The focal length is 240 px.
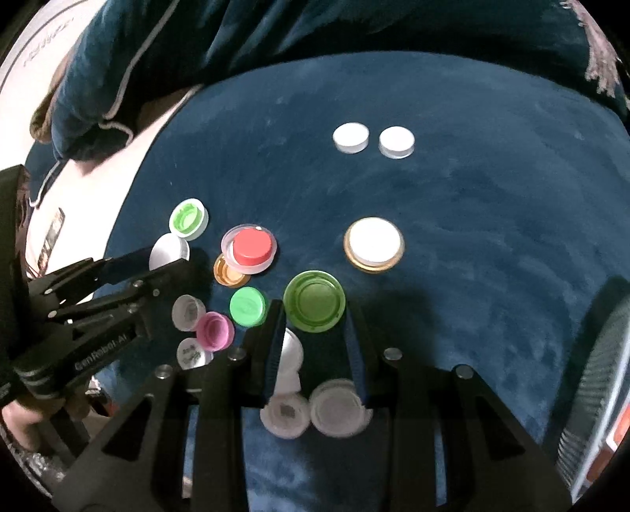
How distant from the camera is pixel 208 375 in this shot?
0.067 meters

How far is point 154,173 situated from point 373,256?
293mm

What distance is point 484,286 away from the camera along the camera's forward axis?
0.139 meters

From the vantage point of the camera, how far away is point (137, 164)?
0.284 m

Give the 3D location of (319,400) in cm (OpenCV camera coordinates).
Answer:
(0.5, 9.2, 13.0)

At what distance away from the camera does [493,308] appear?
132 millimetres

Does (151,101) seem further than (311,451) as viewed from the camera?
Yes

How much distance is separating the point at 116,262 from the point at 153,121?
1.074 ft

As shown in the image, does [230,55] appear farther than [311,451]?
Yes

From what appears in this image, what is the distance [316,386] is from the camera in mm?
143

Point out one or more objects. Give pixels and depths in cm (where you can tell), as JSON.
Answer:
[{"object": "gold ring", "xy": [373, 269]}, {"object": "olive-green lid", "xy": [314, 301], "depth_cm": 11.7}, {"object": "gold lid", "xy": [228, 271], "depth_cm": 18.0}, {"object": "pink cap", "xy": [214, 331], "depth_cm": 16.5}, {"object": "bright green cap", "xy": [247, 307], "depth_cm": 16.6}, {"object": "clear lid", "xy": [228, 251]}]

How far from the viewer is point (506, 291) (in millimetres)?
133

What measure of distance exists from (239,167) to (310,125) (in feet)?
0.273

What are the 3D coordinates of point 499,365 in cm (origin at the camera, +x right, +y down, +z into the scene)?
(13.0, 7.9, 11.6)

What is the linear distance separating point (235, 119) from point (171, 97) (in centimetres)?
23.0

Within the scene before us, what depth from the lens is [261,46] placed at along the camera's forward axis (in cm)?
26.7

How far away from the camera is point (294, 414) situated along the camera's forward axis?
0.128 m

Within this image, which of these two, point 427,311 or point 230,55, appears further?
point 230,55
